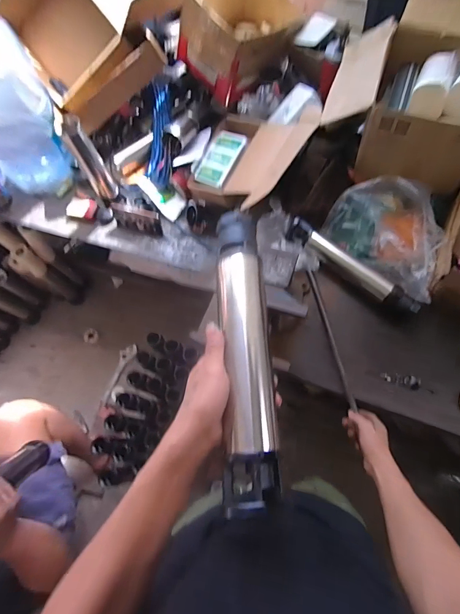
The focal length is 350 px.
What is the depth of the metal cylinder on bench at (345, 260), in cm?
83.6
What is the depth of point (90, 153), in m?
0.989
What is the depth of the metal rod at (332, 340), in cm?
83.1
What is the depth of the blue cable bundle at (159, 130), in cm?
111.7
